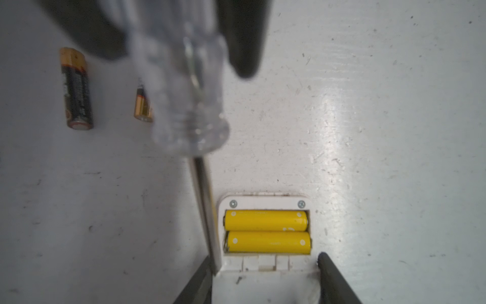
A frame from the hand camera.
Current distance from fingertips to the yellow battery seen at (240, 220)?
around 1.1 in
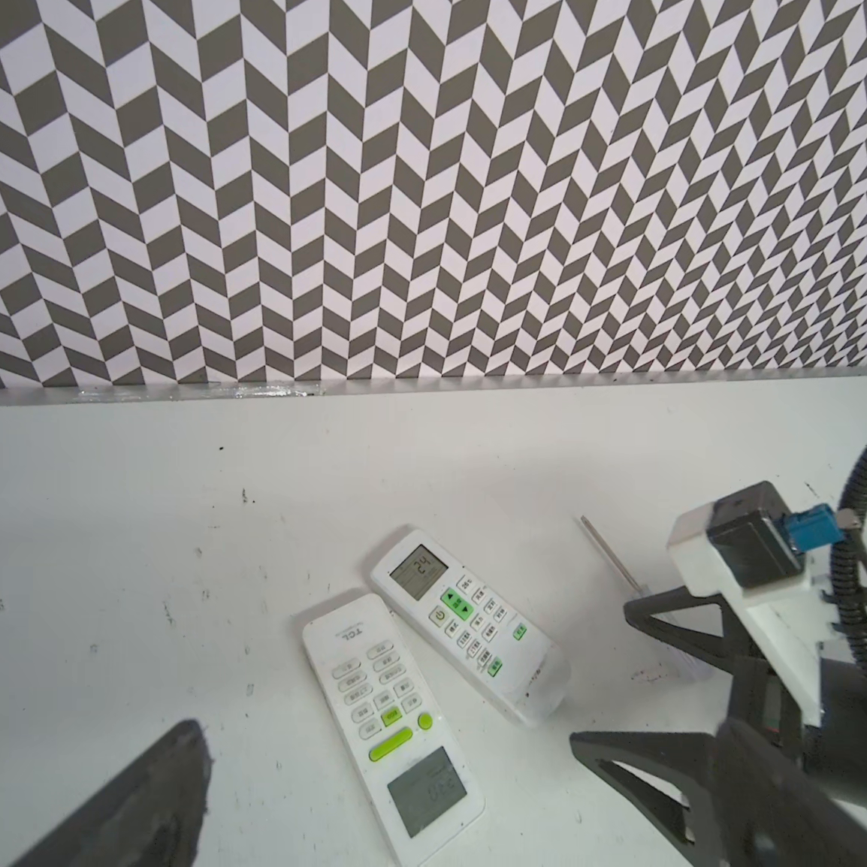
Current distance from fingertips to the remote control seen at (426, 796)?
around 9.0 in
